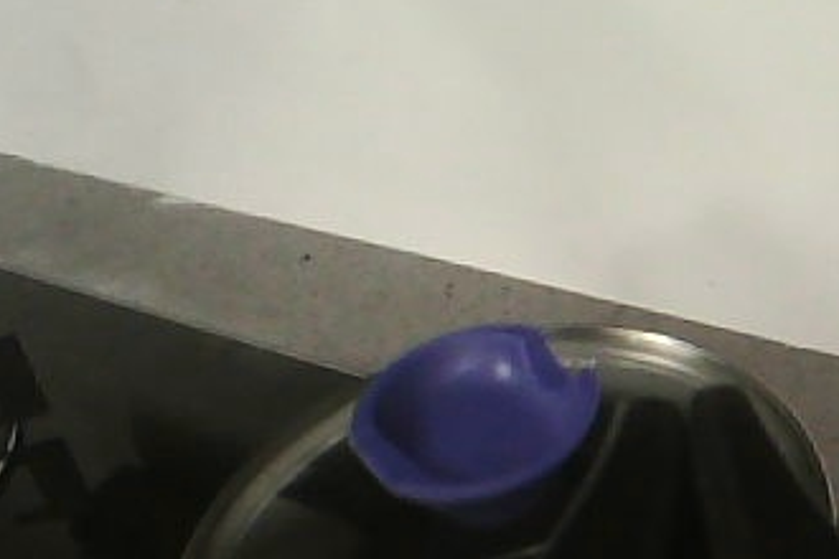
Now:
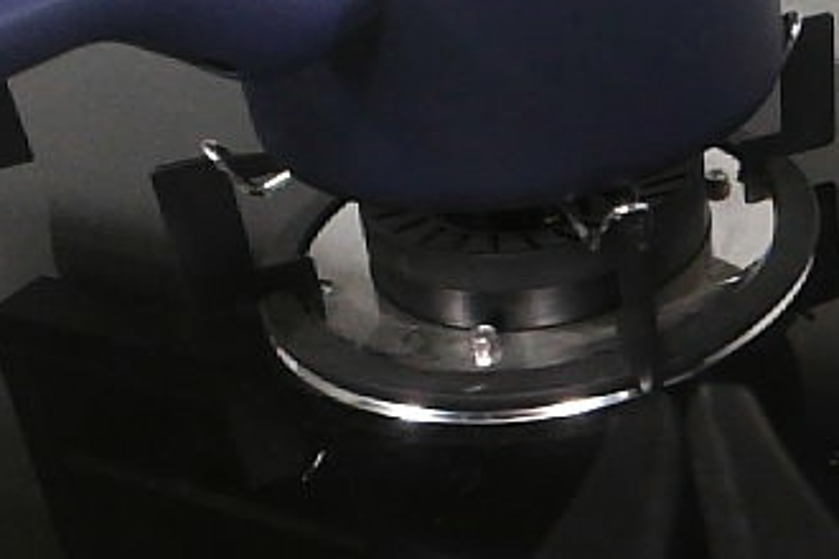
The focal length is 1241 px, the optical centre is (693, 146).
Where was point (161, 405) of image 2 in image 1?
out of view
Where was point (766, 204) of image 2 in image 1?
out of view
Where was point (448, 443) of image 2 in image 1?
out of view
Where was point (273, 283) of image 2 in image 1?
out of view
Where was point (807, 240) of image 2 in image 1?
out of view
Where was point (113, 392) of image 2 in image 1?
out of view
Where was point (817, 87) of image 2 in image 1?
out of view
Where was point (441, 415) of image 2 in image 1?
out of view
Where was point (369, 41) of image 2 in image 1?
out of view
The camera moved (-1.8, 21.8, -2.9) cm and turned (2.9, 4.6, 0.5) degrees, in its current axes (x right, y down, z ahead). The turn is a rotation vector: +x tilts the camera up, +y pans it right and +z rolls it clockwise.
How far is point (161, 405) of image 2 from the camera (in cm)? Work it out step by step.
Same point in image 1: out of view, so can't triangulate
Depth by eye: about 35.6 cm
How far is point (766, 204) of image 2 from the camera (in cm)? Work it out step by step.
Same point in image 1: out of view, so can't triangulate
Depth by eye: about 40.9 cm
